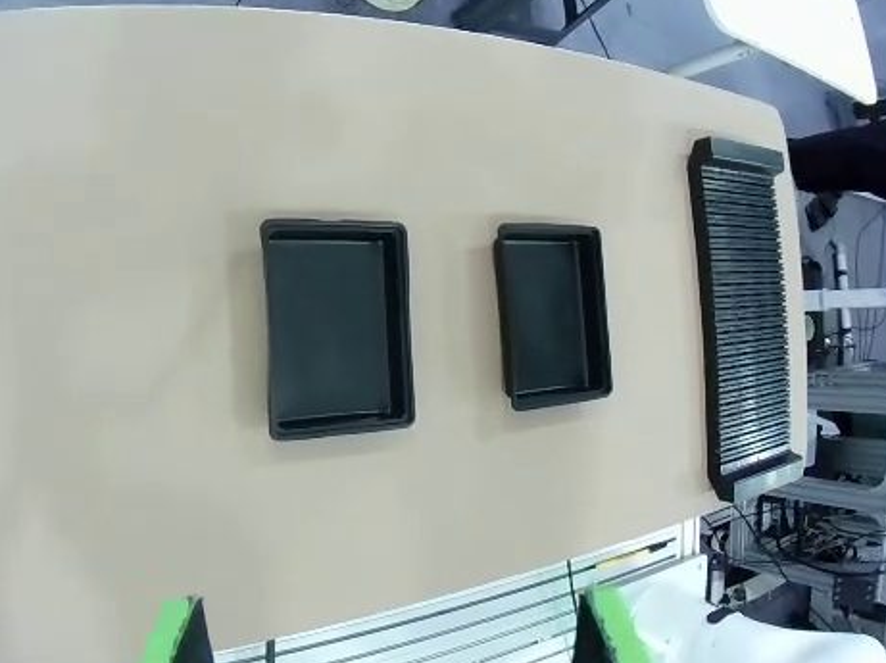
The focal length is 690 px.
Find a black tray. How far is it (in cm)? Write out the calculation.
Location: (335, 275)
Edges: (334, 221), (342, 432)
Size in the image = sqrt((342 - 334)**2 + (432 - 221)**2) = 211 px
Actual size ~ 18.9 cm
Distance = focal length * actual size / size in the image = 690 * 18.9 / 211 = 61.8 cm
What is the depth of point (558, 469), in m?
0.756
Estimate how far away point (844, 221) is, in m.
2.526
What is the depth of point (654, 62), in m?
1.977
